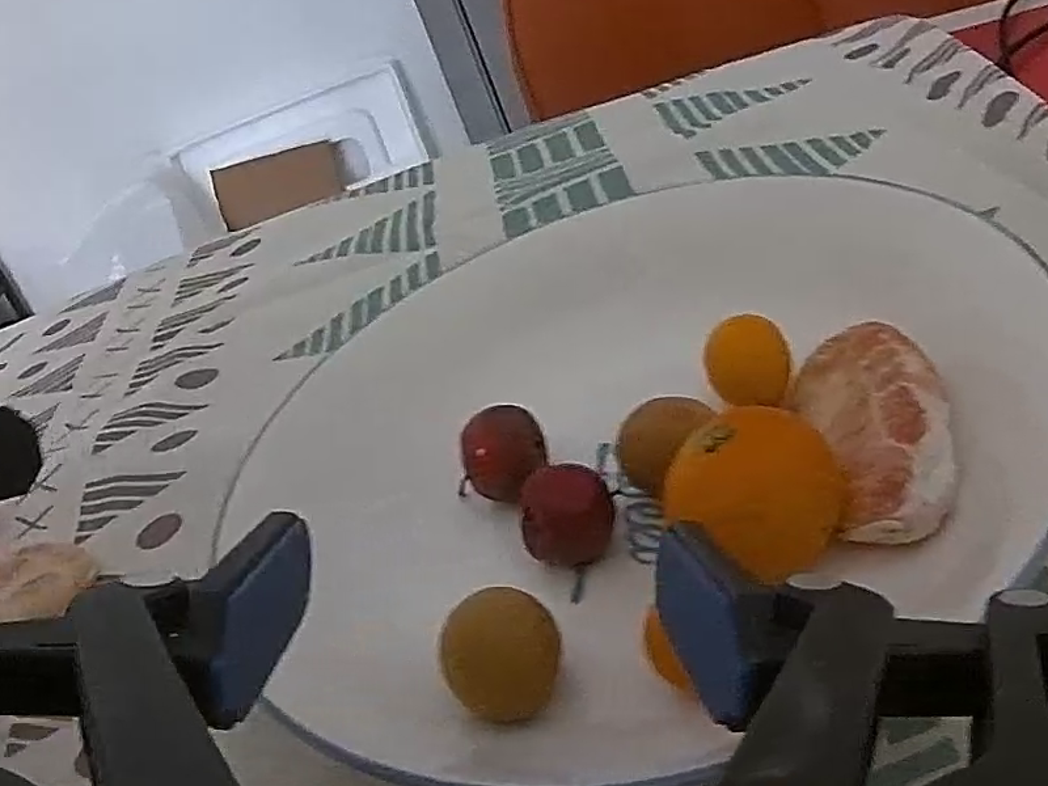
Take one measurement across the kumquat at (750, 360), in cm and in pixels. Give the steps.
Real size ≈ 2.3 cm
Opposite edges: (702, 358), (792, 362)
Size in the image = √((792 - 702)² + (362 - 358)²) = 90 px
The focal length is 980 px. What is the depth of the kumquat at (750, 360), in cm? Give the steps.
Depth = focal length × real size / size in the image = 980 × 2.3 / 90 = 25.0 cm
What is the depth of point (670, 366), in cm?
27.2
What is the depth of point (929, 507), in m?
0.181
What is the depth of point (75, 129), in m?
1.743
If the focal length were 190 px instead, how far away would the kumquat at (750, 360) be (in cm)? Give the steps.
Depth = focal length × real size / size in the image = 190 × 2.3 / 90 = 4.9 cm
